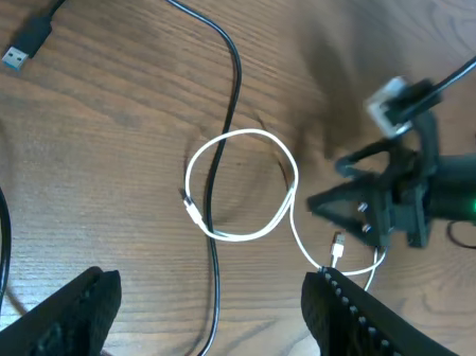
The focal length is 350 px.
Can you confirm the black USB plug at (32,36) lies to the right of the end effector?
No
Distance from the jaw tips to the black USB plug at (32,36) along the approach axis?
18.5 centimeters
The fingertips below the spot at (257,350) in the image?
No
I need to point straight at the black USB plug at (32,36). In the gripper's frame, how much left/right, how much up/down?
12.6 centimeters left, 4.8 centimeters up
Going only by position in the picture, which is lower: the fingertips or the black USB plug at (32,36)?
The fingertips
